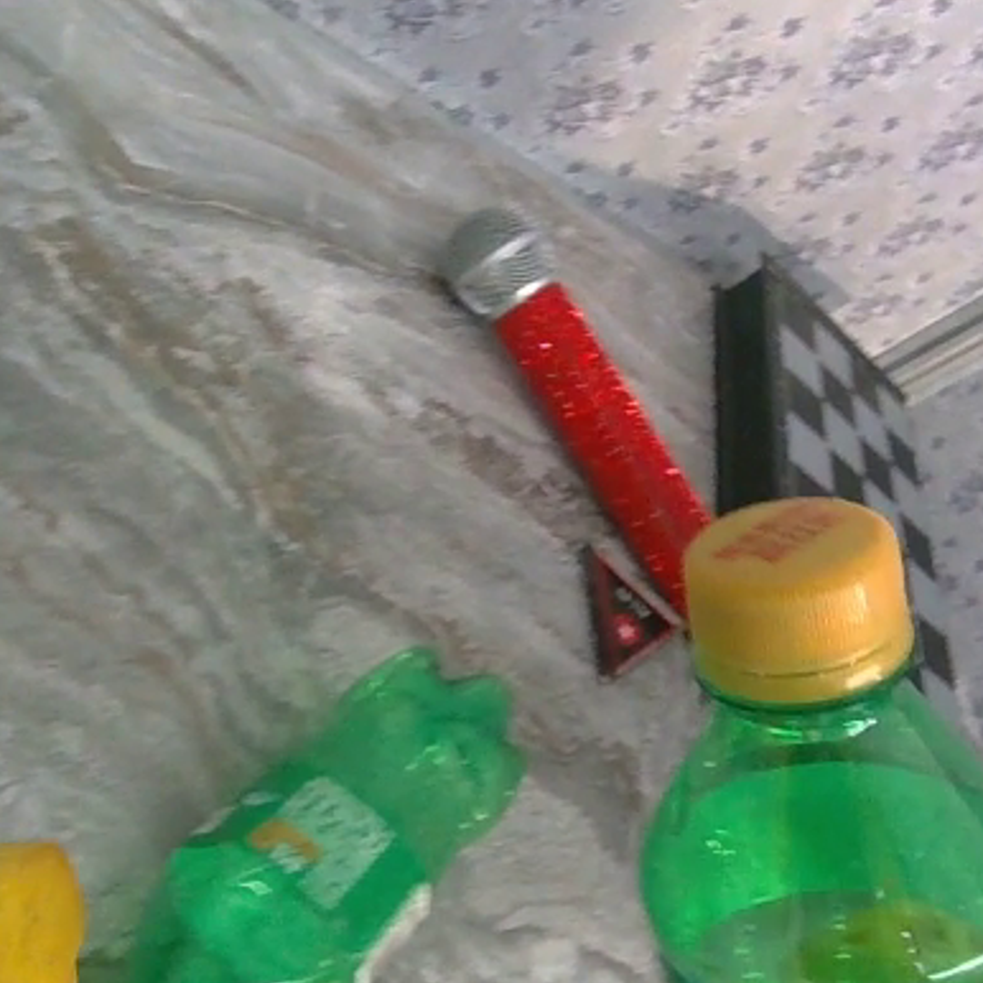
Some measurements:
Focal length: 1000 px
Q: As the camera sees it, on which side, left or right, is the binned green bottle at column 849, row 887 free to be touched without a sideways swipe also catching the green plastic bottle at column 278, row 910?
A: right
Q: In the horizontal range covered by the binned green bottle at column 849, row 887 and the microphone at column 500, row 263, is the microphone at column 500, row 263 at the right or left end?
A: left
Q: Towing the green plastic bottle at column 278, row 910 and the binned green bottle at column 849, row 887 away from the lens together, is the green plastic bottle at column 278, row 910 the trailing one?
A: no
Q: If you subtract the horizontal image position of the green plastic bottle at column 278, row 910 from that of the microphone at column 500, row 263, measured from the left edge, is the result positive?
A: yes
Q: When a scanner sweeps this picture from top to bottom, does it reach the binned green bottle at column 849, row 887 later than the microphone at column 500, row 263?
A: yes
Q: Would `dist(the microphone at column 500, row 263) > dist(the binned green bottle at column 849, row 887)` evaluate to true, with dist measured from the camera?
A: yes
